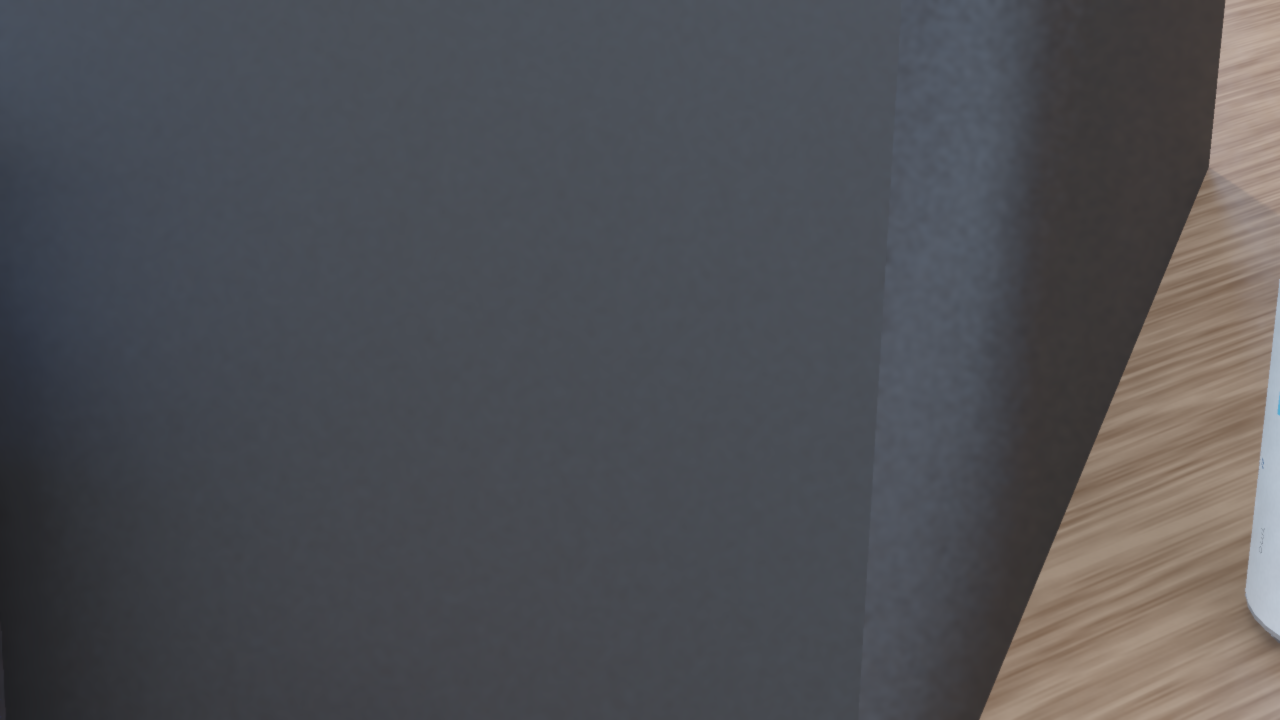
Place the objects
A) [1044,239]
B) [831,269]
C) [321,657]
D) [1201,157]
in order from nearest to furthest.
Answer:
[831,269] → [321,657] → [1044,239] → [1201,157]

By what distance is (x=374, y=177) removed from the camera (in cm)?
46.0

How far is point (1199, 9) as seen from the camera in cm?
77.4

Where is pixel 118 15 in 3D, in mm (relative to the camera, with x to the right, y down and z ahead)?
(-71, -47, 462)

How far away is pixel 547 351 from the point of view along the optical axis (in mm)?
462

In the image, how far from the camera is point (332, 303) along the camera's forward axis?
0.469 metres

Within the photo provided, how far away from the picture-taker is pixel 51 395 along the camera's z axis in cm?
48.8

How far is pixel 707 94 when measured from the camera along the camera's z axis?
17.39 inches

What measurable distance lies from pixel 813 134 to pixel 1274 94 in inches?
19.05

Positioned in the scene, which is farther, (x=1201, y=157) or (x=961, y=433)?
(x=1201, y=157)

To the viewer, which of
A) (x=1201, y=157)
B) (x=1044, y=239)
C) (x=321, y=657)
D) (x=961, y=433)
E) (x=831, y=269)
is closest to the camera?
(x=831, y=269)

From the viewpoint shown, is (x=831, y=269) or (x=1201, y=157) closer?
(x=831, y=269)

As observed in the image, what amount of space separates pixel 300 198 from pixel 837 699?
101 mm

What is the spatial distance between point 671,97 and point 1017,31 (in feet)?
0.320

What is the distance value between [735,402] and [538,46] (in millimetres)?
55

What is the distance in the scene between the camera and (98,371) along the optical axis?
0.484 m

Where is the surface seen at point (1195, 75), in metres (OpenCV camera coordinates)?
(0.128, -0.065, 0.785)

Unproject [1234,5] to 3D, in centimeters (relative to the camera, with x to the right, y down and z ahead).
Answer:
(16.9, -10.1, 97.1)

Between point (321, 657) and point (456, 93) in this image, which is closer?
point (456, 93)

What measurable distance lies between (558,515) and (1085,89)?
0.581 ft

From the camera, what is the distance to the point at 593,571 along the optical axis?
1.553 feet

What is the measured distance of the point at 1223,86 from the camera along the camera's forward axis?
0.904 m

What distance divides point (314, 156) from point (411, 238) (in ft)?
0.056
